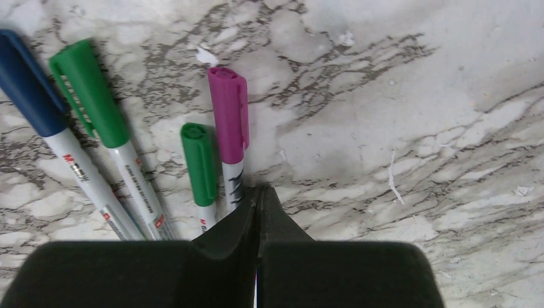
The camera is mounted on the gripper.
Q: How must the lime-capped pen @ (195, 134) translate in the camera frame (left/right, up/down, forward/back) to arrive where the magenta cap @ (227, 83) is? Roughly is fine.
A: Right: 2 centimetres; up: 2 centimetres; back: 2 centimetres.
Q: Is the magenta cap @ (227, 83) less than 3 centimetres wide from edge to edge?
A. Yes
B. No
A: A
